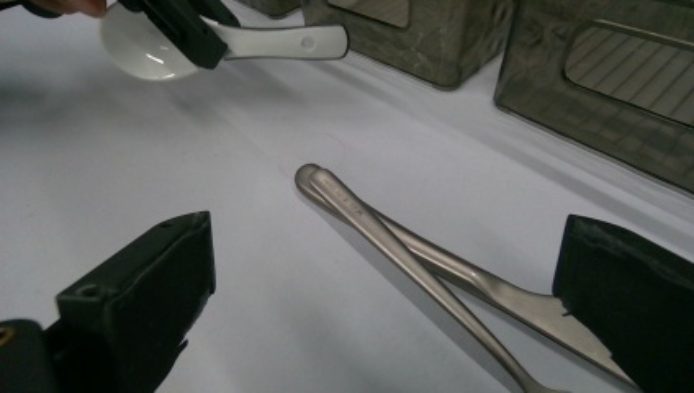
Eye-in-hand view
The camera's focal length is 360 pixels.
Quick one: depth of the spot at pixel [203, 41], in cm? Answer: 18.2
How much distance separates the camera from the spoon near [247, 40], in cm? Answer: 19.1
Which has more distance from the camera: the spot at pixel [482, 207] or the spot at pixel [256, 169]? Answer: spot at pixel [256, 169]
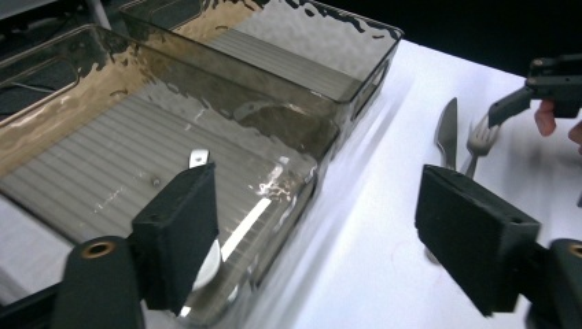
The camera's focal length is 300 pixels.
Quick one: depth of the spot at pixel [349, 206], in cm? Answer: 26.3
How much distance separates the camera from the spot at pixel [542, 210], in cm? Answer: 27.5
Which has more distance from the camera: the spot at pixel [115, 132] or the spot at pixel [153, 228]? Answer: spot at pixel [115, 132]
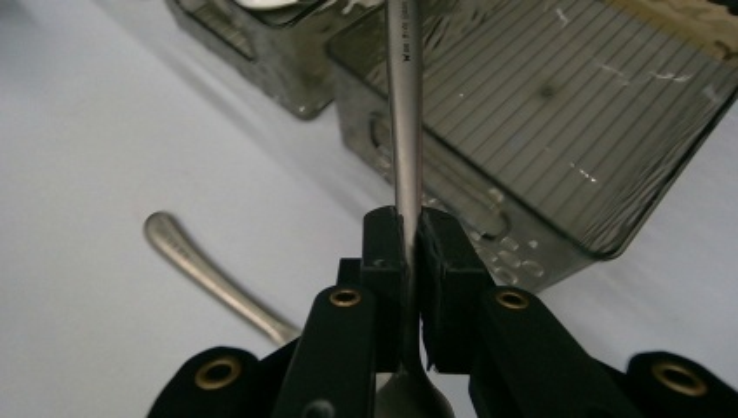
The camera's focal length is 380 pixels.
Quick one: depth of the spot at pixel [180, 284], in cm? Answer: 21.0
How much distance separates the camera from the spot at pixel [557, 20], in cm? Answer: 28.8
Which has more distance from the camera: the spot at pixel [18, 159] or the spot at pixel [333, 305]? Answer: spot at pixel [18, 159]
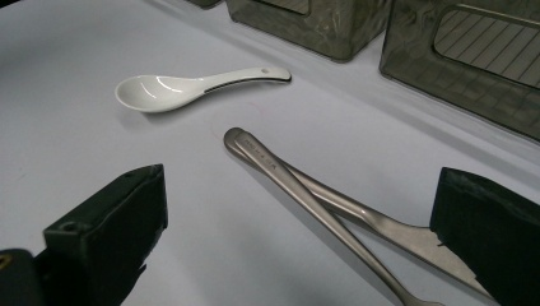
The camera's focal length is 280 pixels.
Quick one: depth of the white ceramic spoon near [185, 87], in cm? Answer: 23.1
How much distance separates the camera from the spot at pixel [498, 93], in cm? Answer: 15.9
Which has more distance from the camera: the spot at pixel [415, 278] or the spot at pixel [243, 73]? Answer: spot at pixel [243, 73]
